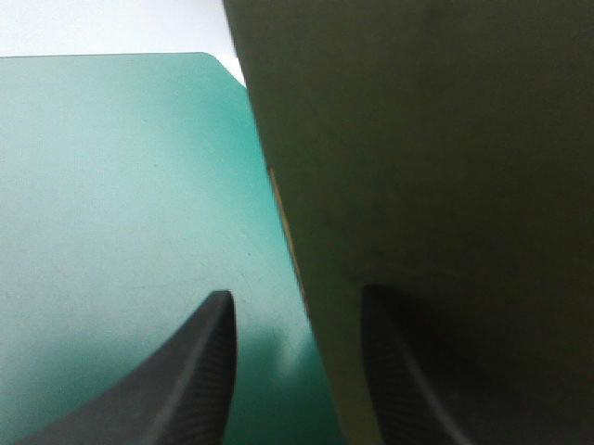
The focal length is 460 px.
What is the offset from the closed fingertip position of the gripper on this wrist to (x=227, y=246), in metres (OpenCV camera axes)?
(-0.070, 0.017, 0.358)

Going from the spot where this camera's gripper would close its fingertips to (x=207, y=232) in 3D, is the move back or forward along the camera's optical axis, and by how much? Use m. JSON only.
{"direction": "forward", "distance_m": 0.363}

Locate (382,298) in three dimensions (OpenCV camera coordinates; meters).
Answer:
(0.021, 0.023, 0.106)

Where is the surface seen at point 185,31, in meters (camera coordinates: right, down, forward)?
(-0.192, -0.299, 0.820)

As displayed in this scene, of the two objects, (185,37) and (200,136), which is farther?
(185,37)

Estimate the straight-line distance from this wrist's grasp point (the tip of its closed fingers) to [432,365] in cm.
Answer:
4.7

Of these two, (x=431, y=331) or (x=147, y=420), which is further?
(x=431, y=331)

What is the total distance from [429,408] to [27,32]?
30.04 inches

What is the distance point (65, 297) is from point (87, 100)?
28.9 cm

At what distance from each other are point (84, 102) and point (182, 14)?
0.32 meters

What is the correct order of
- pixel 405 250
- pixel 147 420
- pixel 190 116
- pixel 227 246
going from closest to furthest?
pixel 147 420 < pixel 405 250 < pixel 227 246 < pixel 190 116

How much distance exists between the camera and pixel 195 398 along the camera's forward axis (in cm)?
8.0

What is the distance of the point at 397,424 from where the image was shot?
88 mm

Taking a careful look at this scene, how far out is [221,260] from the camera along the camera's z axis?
0.46 meters

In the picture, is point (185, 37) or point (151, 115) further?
point (185, 37)

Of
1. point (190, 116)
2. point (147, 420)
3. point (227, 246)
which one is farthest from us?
point (190, 116)

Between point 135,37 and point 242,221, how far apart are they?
1.435 feet

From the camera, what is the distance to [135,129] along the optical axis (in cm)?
56.6

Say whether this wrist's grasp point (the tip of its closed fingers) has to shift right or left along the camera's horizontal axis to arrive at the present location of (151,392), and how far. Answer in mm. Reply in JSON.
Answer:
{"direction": "left", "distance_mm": 24}

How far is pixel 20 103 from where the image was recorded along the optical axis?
517mm

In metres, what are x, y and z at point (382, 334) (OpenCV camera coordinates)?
(0.019, 0.028, 0.095)

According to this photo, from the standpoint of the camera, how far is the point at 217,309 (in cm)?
10.4

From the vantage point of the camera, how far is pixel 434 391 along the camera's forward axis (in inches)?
2.78

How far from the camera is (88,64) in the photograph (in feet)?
2.06

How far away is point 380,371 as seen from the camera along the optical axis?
0.10 metres

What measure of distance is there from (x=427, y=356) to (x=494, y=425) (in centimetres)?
2.1
